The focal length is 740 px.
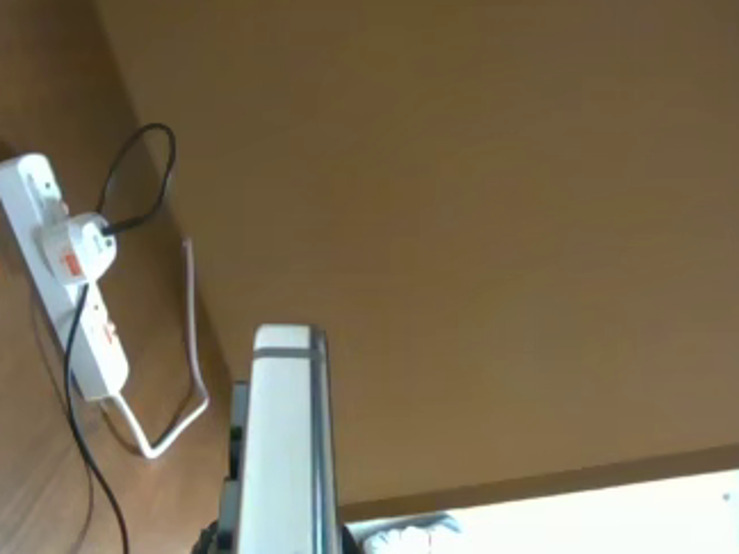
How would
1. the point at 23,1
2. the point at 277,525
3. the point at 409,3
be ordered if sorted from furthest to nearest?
the point at 409,3 → the point at 23,1 → the point at 277,525

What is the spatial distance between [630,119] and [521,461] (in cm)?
46.6

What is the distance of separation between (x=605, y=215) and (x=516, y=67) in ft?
0.69

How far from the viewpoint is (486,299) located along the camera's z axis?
974 mm

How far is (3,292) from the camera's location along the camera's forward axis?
1.679 feet

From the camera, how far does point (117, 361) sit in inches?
24.32

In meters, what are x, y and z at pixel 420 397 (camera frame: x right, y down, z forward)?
(0.066, 0.165, 1.020)

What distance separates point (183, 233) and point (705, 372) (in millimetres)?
694

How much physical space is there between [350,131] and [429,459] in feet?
1.53

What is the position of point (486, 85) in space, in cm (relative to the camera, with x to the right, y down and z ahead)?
(13.5, -22.6, 90.1)

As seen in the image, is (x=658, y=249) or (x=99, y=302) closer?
(x=99, y=302)

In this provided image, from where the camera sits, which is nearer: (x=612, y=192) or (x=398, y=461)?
(x=612, y=192)

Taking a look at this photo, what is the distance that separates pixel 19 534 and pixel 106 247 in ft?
0.74

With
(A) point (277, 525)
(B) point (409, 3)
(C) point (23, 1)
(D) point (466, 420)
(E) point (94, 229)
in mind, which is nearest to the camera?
(A) point (277, 525)

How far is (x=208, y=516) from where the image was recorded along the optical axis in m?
0.81

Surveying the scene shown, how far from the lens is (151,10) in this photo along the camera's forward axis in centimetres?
89.2

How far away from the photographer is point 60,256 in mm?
540

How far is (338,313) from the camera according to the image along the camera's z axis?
0.99 meters

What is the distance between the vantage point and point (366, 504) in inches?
41.95

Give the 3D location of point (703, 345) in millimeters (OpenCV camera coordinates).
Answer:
(415, 87, 974)

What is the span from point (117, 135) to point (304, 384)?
0.82m

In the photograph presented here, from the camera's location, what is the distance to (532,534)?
2.91 metres

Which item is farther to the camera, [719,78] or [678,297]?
[678,297]
